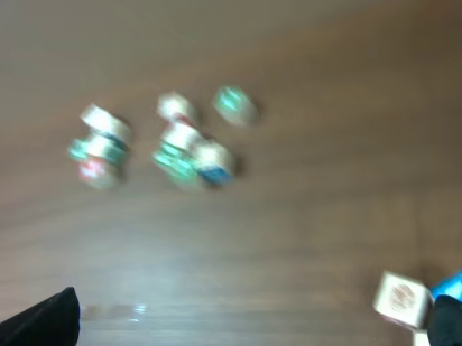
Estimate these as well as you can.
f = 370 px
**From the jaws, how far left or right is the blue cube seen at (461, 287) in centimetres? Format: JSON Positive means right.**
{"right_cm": 14.6}

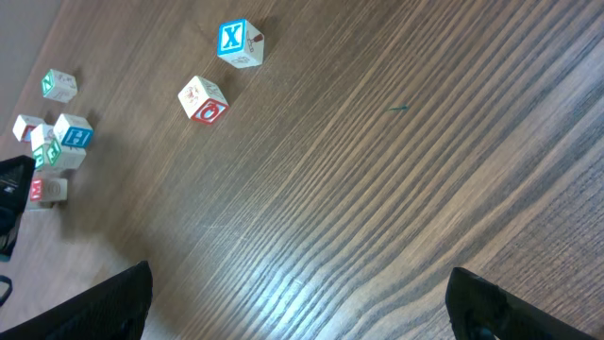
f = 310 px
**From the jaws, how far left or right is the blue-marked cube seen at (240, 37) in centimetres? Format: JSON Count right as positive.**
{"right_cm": -5.2}

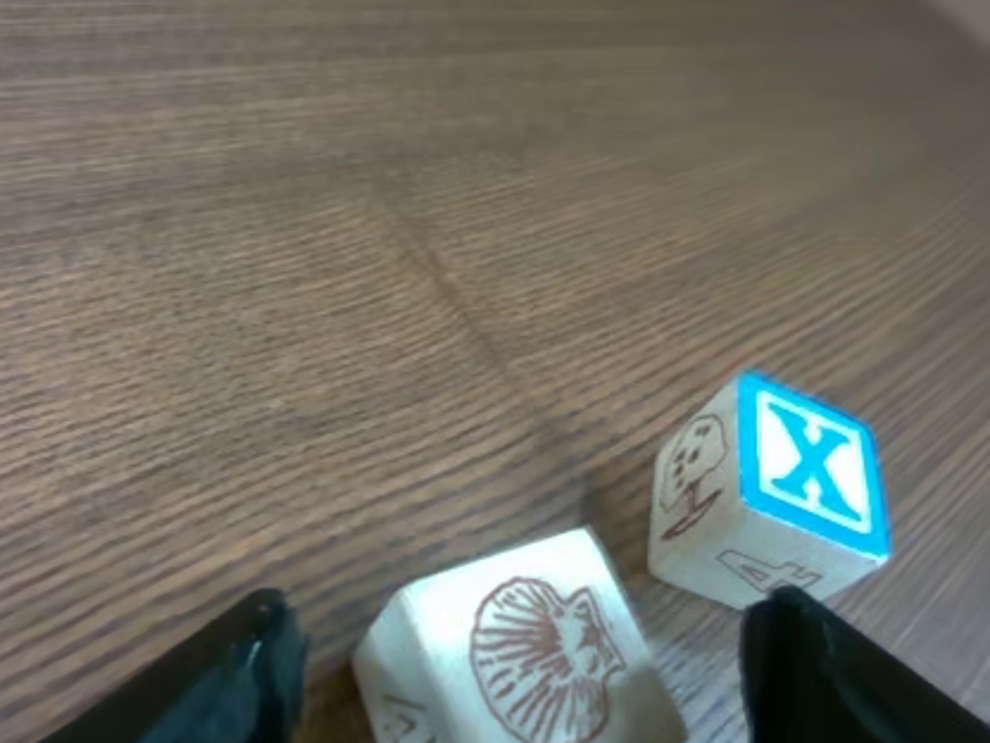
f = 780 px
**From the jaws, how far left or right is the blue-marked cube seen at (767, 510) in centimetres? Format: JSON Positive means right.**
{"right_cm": 3.8}

